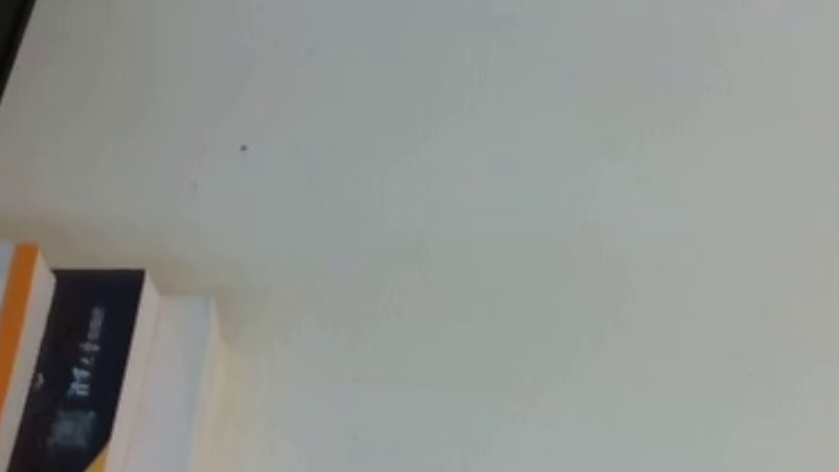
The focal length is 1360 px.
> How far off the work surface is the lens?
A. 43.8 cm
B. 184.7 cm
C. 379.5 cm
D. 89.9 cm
A.
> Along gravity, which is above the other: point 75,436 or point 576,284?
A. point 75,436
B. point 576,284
A.
